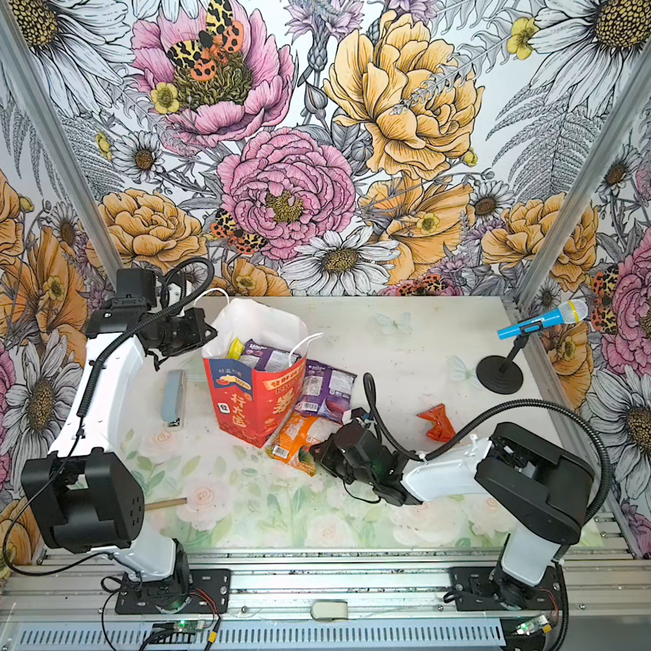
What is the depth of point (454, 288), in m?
1.265
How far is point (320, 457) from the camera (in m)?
0.798
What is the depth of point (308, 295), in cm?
127.7
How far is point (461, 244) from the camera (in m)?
1.135
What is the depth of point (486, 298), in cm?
126.5
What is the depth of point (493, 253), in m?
1.156
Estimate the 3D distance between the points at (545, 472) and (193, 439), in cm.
72.5
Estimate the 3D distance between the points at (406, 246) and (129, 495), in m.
0.925
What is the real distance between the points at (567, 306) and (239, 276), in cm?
83.7
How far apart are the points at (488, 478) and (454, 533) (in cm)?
41.5
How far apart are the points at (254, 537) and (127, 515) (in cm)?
42.3
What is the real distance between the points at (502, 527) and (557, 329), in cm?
57.2
